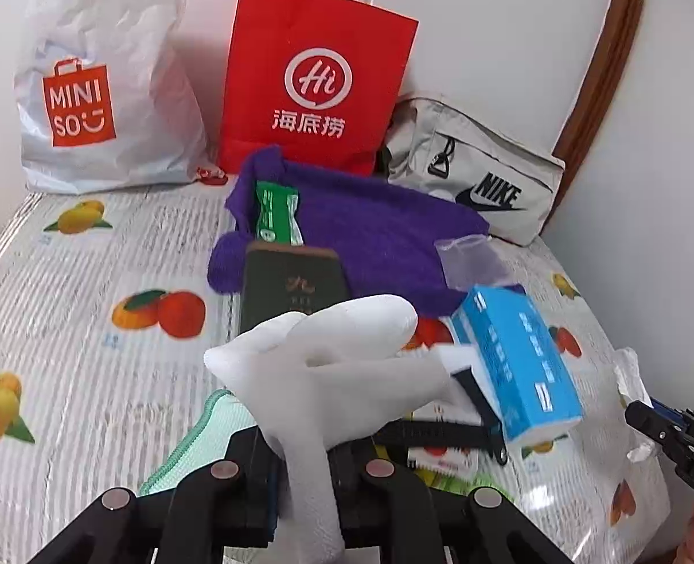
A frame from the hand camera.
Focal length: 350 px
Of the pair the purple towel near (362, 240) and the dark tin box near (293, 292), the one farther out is the purple towel.
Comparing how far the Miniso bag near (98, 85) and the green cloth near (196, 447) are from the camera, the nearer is the green cloth.
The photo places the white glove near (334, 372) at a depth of 11 cm.
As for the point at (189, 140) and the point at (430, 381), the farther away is the point at (189, 140).
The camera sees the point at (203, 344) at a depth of 26 cm.
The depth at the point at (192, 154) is 40 cm.
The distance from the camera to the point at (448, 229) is 51 cm.
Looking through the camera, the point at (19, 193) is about 43 cm away.
